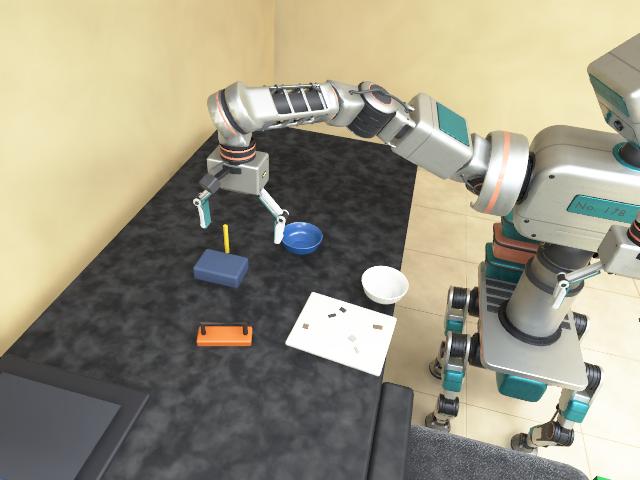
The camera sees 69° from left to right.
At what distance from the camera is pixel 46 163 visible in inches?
50.70

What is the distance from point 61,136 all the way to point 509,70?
98.56 inches

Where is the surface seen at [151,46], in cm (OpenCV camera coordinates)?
(-59.8, -68.7, 166.0)

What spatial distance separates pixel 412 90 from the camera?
3.03 m

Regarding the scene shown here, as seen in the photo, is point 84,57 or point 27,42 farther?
point 84,57

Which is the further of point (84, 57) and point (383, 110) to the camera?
point (84, 57)

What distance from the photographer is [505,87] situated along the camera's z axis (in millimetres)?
2881

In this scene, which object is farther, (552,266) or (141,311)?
(552,266)

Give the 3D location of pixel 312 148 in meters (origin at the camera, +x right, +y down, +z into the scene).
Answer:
(-0.031, -0.375, 1.915)

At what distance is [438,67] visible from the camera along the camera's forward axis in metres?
2.90

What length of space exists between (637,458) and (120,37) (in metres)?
2.37

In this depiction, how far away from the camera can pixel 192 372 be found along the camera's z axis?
1.07m

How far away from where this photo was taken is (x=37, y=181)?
1.27 meters

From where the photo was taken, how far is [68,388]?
996 millimetres

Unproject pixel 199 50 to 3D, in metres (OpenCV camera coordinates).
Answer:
(-0.519, -0.816, 2.015)

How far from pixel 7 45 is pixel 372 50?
2251 millimetres

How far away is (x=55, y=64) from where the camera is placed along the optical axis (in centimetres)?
124.5

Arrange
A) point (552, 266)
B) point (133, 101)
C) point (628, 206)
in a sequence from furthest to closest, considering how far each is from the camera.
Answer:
point (133, 101) > point (552, 266) > point (628, 206)

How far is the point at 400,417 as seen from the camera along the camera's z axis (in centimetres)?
104.7

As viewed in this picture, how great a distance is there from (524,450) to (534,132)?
6.703 ft

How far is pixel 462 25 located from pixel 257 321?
7.667 ft

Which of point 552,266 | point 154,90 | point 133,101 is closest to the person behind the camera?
point 552,266

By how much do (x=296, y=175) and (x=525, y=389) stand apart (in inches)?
41.30
